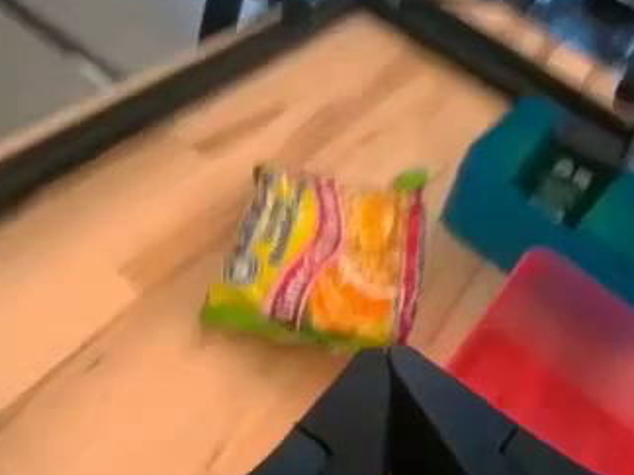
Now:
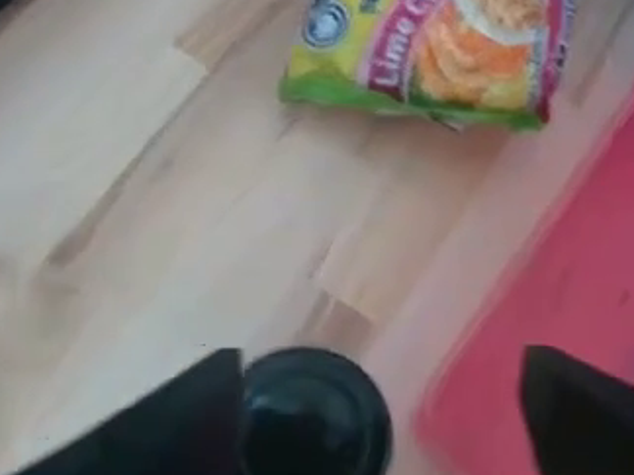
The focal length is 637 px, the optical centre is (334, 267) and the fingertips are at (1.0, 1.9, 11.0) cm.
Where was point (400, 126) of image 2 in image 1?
[291, 353]
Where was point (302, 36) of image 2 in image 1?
[223, 276]
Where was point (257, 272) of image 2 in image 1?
[162, 459]
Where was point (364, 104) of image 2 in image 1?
[266, 331]
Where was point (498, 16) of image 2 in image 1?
[369, 278]
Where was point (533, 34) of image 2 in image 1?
[394, 292]
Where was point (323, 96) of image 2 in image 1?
[235, 321]
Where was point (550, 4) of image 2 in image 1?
[407, 273]
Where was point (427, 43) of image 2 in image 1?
[317, 291]
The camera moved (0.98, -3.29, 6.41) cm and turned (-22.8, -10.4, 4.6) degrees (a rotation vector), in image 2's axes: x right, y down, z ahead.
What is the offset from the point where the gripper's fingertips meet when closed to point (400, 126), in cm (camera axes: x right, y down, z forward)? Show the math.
Match in image 1: (291, 353)
Lens distortion: small
Without the rotation = (291, 353) rotated by (22.8, 10.4, -4.6) degrees = (406, 93)
Shift in y = 93 - 126 = -33 px
Pixels from centre = 93 - 267 = -174 px
Depth = (focal length · move down - pixels from centre · move ahead) / shift = (637 · (-3.29) - (-174) · 6.41) / (-33) = (-2095.73 - (-1115.34)) / (-33) = -980.39 / (-33) = 29.7 cm
Right of the camera = (x - centre x) · depth / focal length = (400 - 334) · 29.7 / 637 = 3.1 cm
Down from the camera = (y - centre y) · depth / focal length = (126 - 267) · 29.7 / 637 = -6.6 cm
From the fingertips = (right, down, depth) - fingertips = (3.1, -6.6, 29.7) - (1.0, 1.9, 11.0) = (2.1, -8.5, 18.7) cm
If I closed now, would that point be between the fingertips? no
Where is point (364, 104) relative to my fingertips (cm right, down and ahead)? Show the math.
Match in image 1: (266, 331)
Lens distortion: small
Without the rotation = (266, 331) rotated by (22.8, 10.4, -4.6) degrees = (378, 72)
Shift in y = 72 - 104 = -32 px
Pixels from centre = 72 - 267 = -195 px
Depth = (focal length · move down - pixels from centre · move ahead) / shift = (637 · (-3.29) - (-195) · 6.41) / (-32) = (-2095.73 - (-1249.95)) / (-32) = -845.78 / (-32) = 26.4 cm
Right of the camera = (x - centre x) · depth / focal length = (364 - 334) · 26.4 / 637 = 1.2 cm
Down from the camera = (y - centre y) · depth / focal length = (104 - 267) · 26.4 / 637 = -6.8 cm
From the fingertips = (right, down, depth) - fingertips = (1.2, -6.8, 26.4) - (1.0, 1.9, 11.0) = (0.2, -8.7, 15.4) cm
If I closed now, would that point be between the fingertips? no
